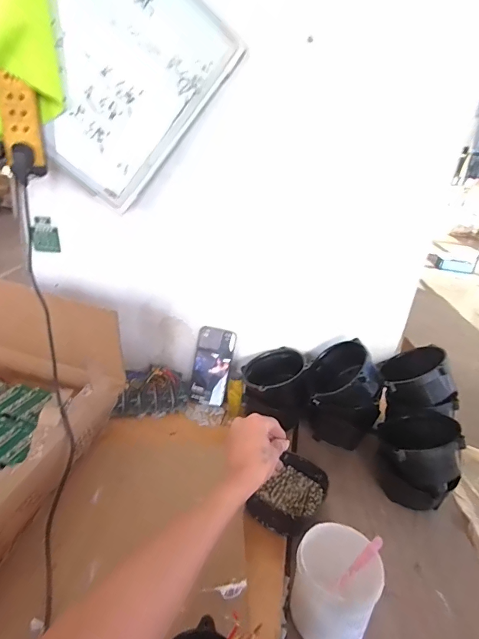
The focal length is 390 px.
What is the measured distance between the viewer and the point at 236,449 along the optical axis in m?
0.50

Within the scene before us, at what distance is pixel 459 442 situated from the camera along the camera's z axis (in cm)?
59.4

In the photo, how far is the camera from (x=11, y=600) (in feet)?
1.53

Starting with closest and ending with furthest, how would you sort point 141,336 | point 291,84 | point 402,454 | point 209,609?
point 209,609, point 402,454, point 291,84, point 141,336

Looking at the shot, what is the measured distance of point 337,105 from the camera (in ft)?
2.24

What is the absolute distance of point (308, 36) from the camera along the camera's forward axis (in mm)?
631

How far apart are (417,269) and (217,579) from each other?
615 mm

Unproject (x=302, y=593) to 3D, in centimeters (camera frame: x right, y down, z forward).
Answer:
(8.0, 34.6, 49.8)

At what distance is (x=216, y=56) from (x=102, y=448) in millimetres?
672

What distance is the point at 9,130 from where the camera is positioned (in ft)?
2.06

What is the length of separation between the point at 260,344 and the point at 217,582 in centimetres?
46.6

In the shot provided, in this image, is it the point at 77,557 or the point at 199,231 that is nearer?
the point at 77,557

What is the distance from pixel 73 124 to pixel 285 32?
1.237ft

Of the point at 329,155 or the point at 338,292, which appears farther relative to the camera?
the point at 338,292

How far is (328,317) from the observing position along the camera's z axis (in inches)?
32.48

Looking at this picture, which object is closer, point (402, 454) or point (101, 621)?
point (101, 621)

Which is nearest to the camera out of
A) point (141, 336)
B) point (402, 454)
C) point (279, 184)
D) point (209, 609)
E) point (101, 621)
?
point (101, 621)

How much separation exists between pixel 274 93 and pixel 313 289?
37.1 centimetres

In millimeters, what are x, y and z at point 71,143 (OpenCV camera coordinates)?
(-286, -300, 670)

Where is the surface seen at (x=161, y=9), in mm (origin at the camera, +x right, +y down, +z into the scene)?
(-122, -485, 619)

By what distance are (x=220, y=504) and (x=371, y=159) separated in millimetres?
628

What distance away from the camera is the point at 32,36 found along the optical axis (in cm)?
59.1

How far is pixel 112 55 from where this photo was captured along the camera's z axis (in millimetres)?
632
